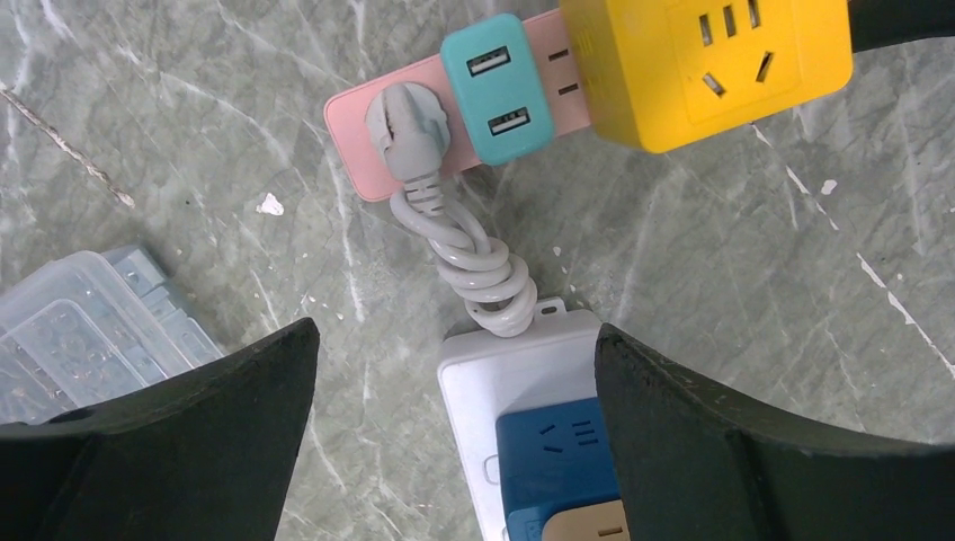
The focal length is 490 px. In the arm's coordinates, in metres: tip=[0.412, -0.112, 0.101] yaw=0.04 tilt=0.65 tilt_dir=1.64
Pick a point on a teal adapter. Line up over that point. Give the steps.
Teal adapter: pixel (485, 51)
Spot straight below the gripper: (463, 292)
Offset right in the image ≈ 0.007 m
Offset up in the image ≈ 0.082 m
Image right, in the arm's axes = (cos(yaw), sin(yaw)) = (cos(0.04), sin(0.04)) = (0.999, 0.040)
Image up, in the arm's axes = (-sin(yaw), cos(yaw)) = (-0.040, 0.999)
Move = offset right · image right + offset up · image up = 0.007 · (0.999, 0.040) + 0.082 · (-0.040, 0.999) = (0.004, 0.082) m
Goal = tip + move = (0.412, -0.112) + (0.004, 0.082) = (0.416, -0.030) m
Length of the move = √(0.004² + 0.082²) = 0.082 m
Already lined up (within 0.02 m)? 0.082 ≥ 0.02, so no
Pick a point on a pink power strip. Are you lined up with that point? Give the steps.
Pink power strip: pixel (346, 107)
Spot straight below the gripper: (463, 292)
Offset right in the image ≈ -0.046 m
Offset up in the image ≈ 0.070 m
Image right, in the arm's axes = (cos(yaw), sin(yaw)) = (cos(0.04), sin(0.04)) = (0.999, 0.040)
Image up, in the arm's axes = (-sin(yaw), cos(yaw)) = (-0.040, 0.999)
Move = offset right · image right + offset up · image up = -0.046 · (0.999, 0.040) + 0.070 · (-0.040, 0.999) = (-0.049, 0.068) m
Goal = tip + move = (0.412, -0.112) + (-0.049, 0.068) = (0.363, -0.044) m
Length of the move = √((-0.049)² + 0.068²) = 0.084 m
Lined up (within 0.02 m)? 0.084 ≥ 0.02, so no
